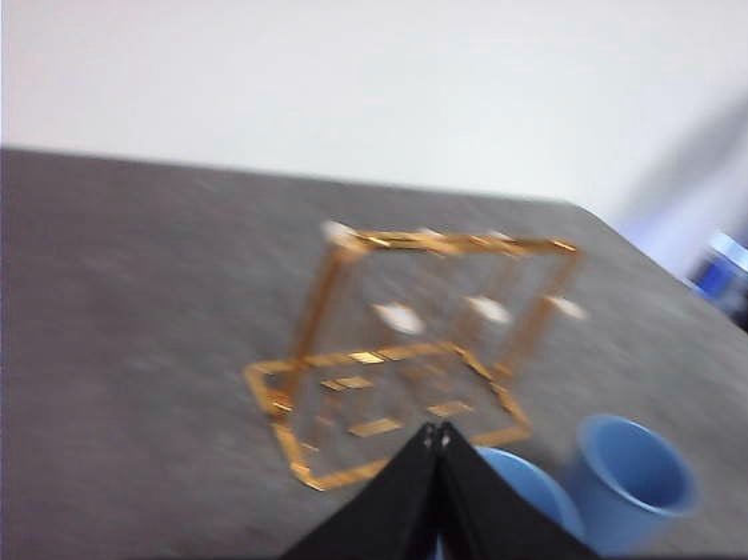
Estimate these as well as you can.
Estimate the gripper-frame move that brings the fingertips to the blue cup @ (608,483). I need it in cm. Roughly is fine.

The gripper should go 11 cm to the right, 16 cm down and 21 cm forward.

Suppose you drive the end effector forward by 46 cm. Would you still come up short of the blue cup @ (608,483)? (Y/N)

N

